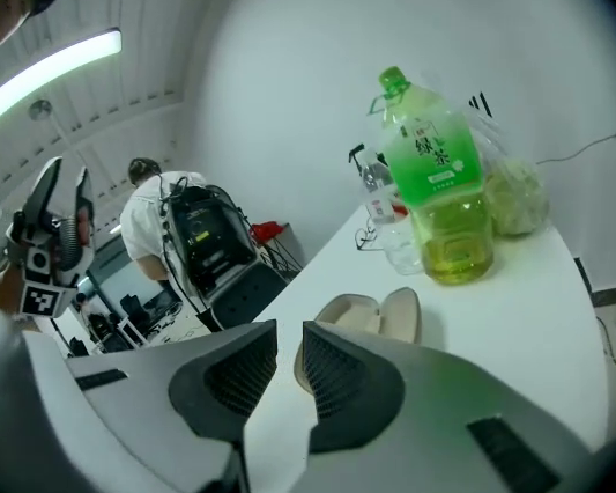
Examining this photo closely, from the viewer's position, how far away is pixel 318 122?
918 millimetres

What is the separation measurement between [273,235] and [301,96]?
1.139 metres

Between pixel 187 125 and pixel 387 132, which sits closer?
pixel 387 132

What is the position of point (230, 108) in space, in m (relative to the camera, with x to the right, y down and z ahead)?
(-0.654, -1.215, 1.170)

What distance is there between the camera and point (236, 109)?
1.151 metres

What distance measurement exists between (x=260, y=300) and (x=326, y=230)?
3.414ft

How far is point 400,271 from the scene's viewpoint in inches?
12.49

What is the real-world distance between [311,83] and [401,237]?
104.2cm

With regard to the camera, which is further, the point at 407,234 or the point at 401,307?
the point at 407,234

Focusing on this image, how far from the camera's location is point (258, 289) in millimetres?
553

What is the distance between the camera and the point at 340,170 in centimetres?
106.3

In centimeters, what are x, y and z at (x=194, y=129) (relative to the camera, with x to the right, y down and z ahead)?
(-139.4, -147.5, 163.2)

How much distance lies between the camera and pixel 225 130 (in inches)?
54.37

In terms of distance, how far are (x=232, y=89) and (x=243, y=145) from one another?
19.70 inches

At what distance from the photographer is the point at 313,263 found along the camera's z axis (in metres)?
0.567

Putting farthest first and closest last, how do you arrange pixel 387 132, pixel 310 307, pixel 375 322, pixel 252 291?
pixel 252 291 → pixel 310 307 → pixel 375 322 → pixel 387 132

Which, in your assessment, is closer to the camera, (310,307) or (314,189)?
(310,307)

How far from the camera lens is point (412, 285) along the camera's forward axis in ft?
0.944

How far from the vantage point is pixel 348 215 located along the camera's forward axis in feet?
4.130

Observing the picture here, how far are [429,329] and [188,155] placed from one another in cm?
315.2

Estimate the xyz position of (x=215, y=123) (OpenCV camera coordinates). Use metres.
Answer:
(-0.923, -1.264, 1.382)

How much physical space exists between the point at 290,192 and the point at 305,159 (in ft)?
1.176

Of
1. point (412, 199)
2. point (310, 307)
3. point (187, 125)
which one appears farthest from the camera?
point (187, 125)
